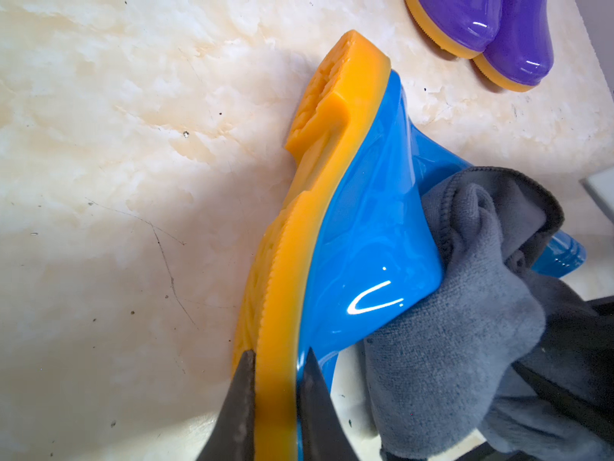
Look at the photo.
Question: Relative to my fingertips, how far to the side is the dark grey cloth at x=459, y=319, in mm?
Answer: 91 right

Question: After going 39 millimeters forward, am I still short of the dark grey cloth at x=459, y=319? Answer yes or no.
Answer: No

